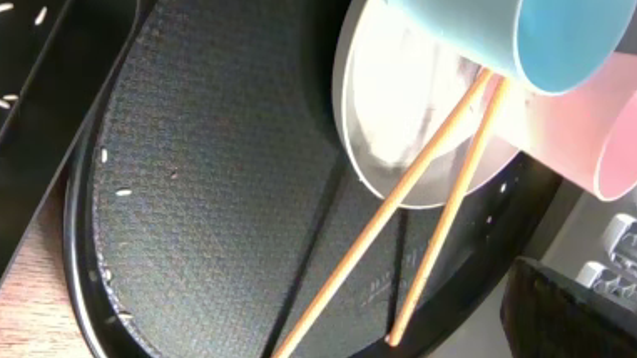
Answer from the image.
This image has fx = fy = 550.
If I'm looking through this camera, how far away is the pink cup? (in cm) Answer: 26.0
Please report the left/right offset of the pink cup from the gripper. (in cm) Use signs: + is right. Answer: +16.9
